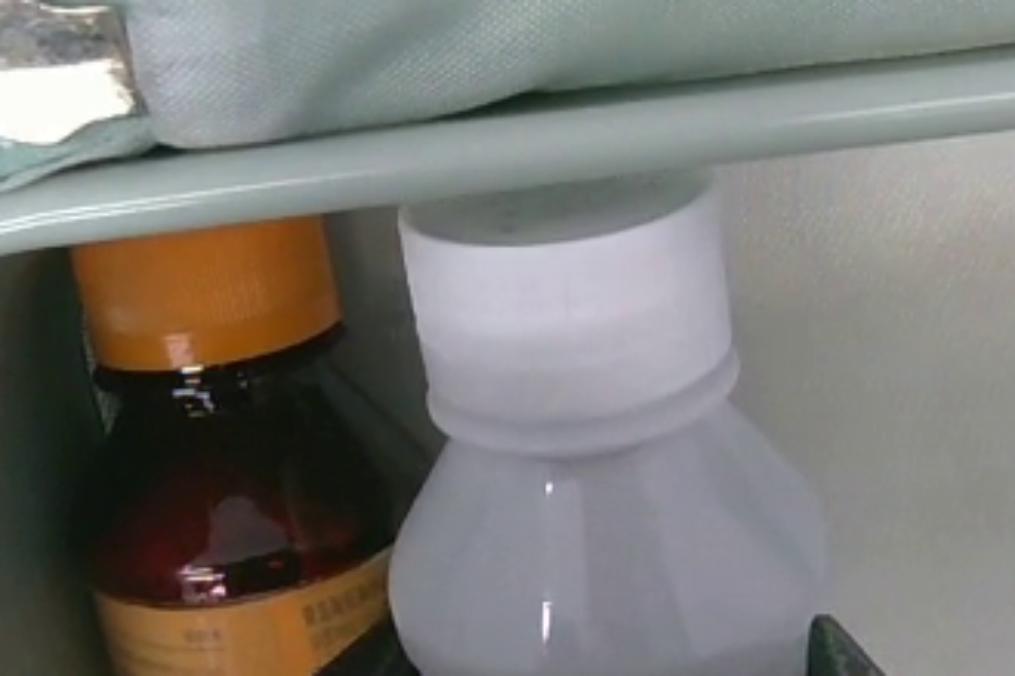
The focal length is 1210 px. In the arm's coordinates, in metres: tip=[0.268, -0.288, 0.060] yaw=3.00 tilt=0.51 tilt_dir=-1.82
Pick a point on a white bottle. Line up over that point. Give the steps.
White bottle: pixel (609, 560)
Going straight down, the gripper lands at: (620, 628)
Gap right in the image ≈ -0.001 m
Gap up in the image ≈ 0.023 m
Image right, in the arm's axes = (cos(yaw), sin(yaw)) = (cos(3.00), sin(3.00)) = (-0.990, 0.141)
Image up, in the arm's axes = (-sin(yaw), cos(yaw)) = (-0.141, -0.990)
Move = gap right · image right + gap up · image up = -0.001 · (-0.990, 0.141) + 0.023 · (-0.141, -0.990) = (-0.002, -0.023) m
Target = tip + move = (0.268, -0.288) + (-0.002, -0.023) = (0.266, -0.311) m
Length of the move = √((-0.002)² + (-0.023)²) = 0.023 m
Lined up already (within 0.02 m)? 0.023 ≥ 0.02, so no
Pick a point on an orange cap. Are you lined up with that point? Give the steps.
Orange cap: pixel (195, 297)
Going straight down, the gripper lands at: (620, 628)
Gap right in the image ≈ -0.045 m
Gap up in the image ≈ 0.042 m
Image right, in the arm's axes = (cos(yaw), sin(yaw)) = (cos(3.00), sin(3.00)) = (-0.990, 0.141)
Image up, in the arm's axes = (-sin(yaw), cos(yaw)) = (-0.141, -0.990)
Move = gap right · image right + gap up · image up = -0.045 · (-0.990, 0.141) + 0.042 · (-0.141, -0.990) = (0.039, -0.048) m
Target = tip + move = (0.268, -0.288) + (0.039, -0.048) = (0.307, -0.336) m
Length of the move = √(0.039² + (-0.048)²) = 0.062 m
Lined up (within 0.02 m)? 0.062 ≥ 0.02, so no
